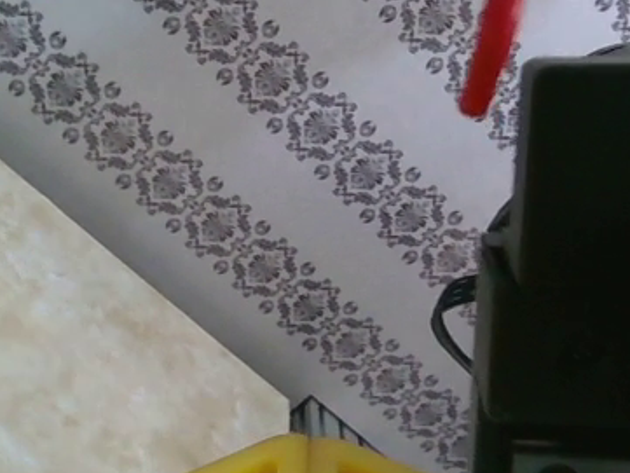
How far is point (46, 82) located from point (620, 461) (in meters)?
0.575

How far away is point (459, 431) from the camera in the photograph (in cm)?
72.3

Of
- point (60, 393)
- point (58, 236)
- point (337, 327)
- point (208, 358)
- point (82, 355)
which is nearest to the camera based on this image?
point (60, 393)

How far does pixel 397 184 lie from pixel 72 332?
303mm

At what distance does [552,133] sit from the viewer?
73mm

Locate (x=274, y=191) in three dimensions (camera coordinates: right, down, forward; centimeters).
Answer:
(-3.6, -4.1, 61.6)

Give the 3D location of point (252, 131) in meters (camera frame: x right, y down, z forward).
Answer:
(-0.055, -0.091, 0.596)

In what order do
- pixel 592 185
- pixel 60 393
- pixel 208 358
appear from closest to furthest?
1. pixel 592 185
2. pixel 60 393
3. pixel 208 358

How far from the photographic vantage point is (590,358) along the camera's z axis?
0.270 ft

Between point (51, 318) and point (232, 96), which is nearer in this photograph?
point (51, 318)

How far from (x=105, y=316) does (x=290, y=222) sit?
18.8cm

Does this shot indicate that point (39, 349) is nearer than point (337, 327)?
Yes

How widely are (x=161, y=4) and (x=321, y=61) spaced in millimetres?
140

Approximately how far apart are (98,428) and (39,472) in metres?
0.062

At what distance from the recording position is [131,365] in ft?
1.664

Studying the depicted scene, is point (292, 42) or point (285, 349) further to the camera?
point (285, 349)

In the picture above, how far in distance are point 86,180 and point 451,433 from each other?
44.6 cm

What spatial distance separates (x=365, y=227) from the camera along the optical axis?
2.077 ft

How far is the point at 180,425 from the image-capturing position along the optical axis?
19.80 inches

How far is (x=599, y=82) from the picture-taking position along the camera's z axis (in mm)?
70

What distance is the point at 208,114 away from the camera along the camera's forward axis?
1.932 feet

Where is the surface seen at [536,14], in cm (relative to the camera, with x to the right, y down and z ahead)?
(18.2, -18.2, 56.2)

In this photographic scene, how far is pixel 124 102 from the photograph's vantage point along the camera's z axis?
0.582 m
